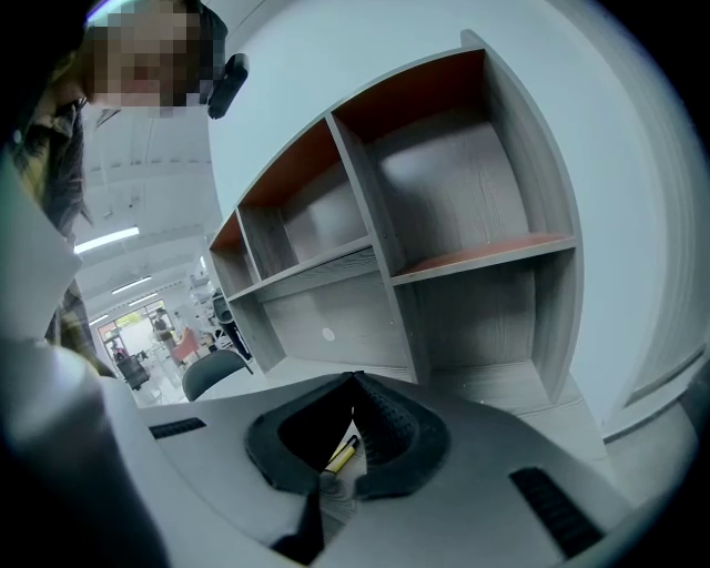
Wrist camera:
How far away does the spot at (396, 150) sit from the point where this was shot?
27.1 centimetres
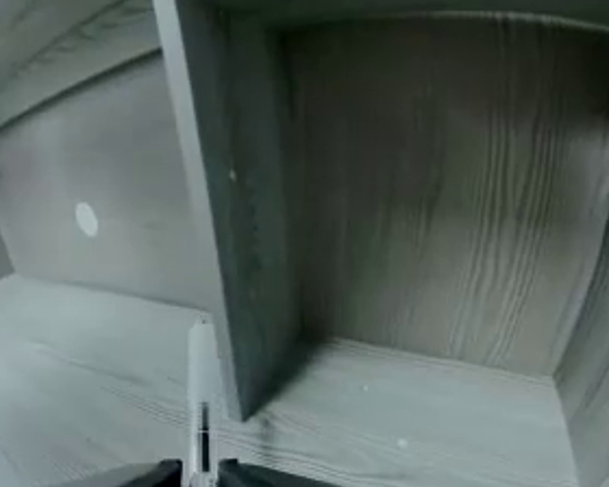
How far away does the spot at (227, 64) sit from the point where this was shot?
17.5 centimetres
